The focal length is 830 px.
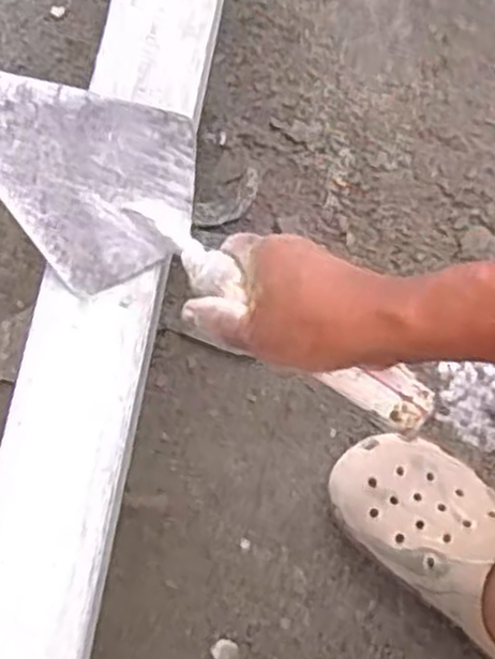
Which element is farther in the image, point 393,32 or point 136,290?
point 393,32

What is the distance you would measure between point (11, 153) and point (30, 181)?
20 mm

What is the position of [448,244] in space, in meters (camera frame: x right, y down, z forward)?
(0.186, -0.078, 0.792)

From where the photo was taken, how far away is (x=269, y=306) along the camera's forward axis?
17.84 inches

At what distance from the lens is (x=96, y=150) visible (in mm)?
522

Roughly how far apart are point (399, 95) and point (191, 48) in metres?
0.29

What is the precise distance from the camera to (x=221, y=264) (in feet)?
1.60

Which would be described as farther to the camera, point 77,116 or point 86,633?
point 77,116

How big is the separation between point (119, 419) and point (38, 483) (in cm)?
6.3

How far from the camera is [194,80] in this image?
599 millimetres

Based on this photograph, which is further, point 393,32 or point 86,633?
point 393,32

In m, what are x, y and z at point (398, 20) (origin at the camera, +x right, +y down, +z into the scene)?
(0.151, -0.311, 0.874)

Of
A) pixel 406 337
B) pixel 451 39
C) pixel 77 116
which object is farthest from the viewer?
pixel 451 39

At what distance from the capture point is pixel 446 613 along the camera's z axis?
0.66m

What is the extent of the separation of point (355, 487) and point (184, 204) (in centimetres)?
28.1

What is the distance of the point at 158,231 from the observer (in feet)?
1.76

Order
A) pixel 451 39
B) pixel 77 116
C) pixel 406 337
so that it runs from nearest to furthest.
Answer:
pixel 406 337
pixel 77 116
pixel 451 39

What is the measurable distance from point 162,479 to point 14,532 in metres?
0.23

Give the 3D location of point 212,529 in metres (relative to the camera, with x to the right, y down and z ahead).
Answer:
(-0.031, 0.173, 0.704)

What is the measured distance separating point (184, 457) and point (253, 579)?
0.12m

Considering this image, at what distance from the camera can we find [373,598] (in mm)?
691

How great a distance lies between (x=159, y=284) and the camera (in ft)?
1.79

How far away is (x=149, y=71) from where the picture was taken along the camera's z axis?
603mm
